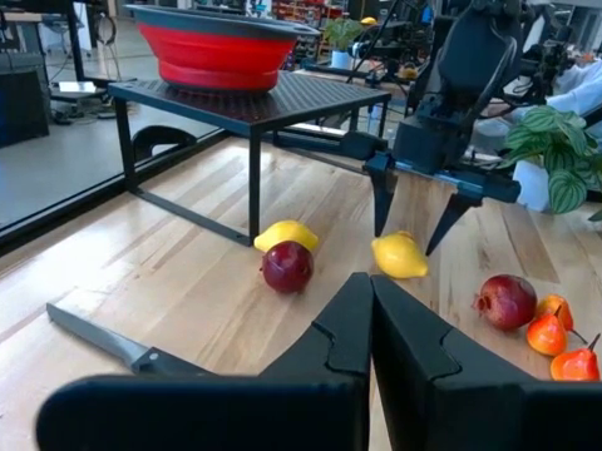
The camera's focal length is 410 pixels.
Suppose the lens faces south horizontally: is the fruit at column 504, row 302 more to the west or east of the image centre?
west
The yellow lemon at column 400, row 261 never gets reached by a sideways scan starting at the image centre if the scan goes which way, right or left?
left
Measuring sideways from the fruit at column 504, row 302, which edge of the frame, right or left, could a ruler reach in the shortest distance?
right
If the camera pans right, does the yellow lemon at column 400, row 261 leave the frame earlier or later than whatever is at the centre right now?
later
